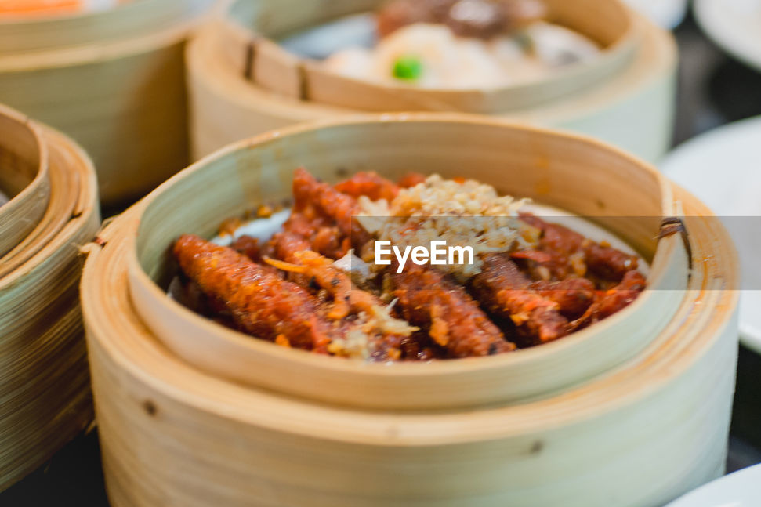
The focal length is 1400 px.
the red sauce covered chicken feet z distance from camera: 34.5 cm.
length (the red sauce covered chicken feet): 11.6 cm.
